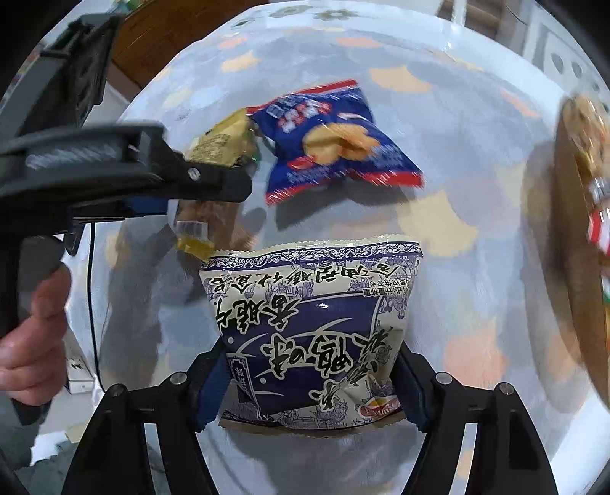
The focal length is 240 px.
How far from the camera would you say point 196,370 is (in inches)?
2.98

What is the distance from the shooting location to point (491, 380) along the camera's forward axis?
0.276 feet

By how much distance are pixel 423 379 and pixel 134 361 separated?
18.7 centimetres

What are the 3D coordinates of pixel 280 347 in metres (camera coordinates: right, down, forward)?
(-0.009, 0.028, 0.080)

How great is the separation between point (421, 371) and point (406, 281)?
3.5cm

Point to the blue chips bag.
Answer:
(331,137)

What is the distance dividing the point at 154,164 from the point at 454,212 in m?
0.144

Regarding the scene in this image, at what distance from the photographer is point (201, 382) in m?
0.070

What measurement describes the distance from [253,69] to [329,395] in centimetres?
26.2

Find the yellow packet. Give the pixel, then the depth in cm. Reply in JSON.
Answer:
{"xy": [225, 143], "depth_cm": 10.7}

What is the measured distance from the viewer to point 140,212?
118 mm

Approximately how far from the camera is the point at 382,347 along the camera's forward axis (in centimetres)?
8.2

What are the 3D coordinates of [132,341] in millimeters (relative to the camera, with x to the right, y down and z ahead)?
(-132, 55, 137)

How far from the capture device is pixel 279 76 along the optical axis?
0.157 metres

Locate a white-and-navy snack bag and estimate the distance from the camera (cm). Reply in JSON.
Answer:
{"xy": [312, 324], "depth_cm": 8.0}

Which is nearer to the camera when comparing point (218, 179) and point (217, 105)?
point (218, 179)

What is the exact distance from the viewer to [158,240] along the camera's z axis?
0.469 ft

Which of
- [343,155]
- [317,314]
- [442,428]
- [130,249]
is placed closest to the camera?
[442,428]

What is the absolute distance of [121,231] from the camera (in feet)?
0.517

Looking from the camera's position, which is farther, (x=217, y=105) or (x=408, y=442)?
(x=217, y=105)
